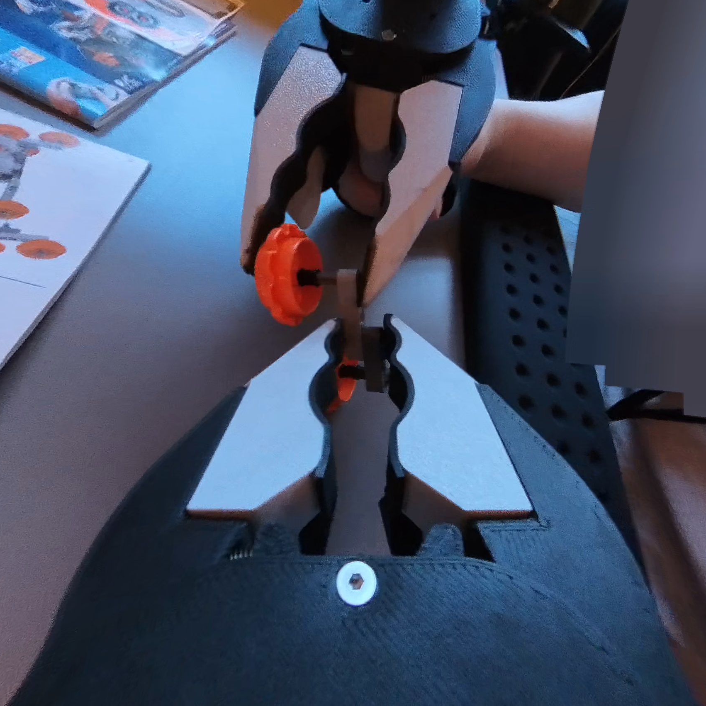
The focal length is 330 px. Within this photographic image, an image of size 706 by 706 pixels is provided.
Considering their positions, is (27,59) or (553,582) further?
(27,59)

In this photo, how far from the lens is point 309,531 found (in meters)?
0.14

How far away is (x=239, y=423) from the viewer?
84 millimetres

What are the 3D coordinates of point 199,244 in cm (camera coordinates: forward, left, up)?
(19.1, 8.6, 6.1)

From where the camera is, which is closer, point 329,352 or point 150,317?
point 329,352

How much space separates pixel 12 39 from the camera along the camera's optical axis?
8.00 inches

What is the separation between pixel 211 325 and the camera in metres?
0.17

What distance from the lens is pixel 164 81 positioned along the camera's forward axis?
23.8cm

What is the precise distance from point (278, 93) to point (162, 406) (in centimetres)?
14.0

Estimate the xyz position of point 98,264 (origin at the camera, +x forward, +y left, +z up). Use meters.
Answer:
(0.168, 0.124, 0.043)

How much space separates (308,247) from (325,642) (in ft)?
0.39

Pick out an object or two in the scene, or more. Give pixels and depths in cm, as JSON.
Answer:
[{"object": "grey table", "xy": [149, 374], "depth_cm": 15.4}]

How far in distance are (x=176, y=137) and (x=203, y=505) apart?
243 mm

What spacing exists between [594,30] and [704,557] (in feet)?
4.11

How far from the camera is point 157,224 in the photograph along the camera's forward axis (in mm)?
187

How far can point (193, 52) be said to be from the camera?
25.7 cm

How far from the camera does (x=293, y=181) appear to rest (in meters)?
0.14

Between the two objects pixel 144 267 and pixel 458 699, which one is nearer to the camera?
pixel 458 699
